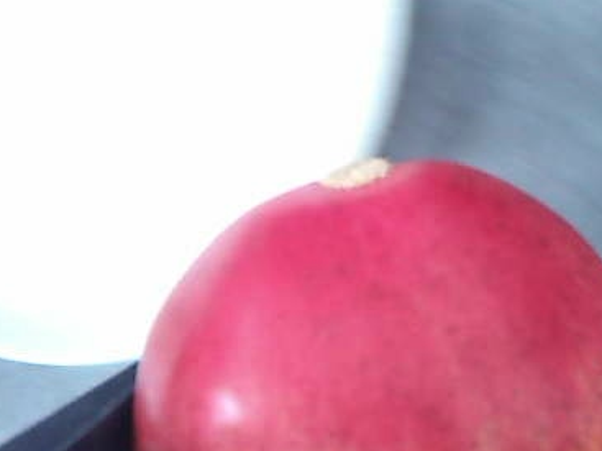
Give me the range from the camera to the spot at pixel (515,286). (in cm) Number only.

8.8

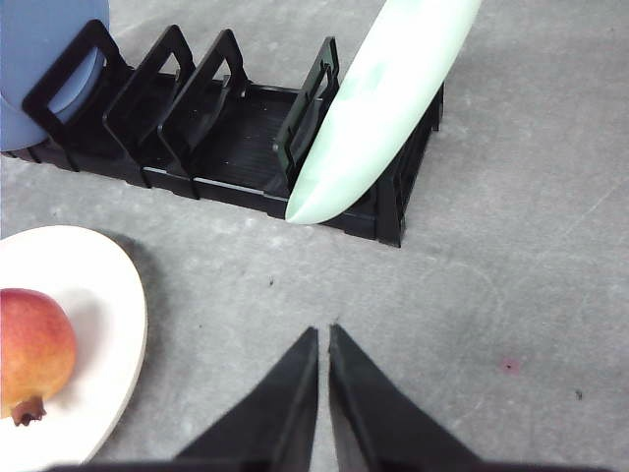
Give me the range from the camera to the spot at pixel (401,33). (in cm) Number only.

17.2

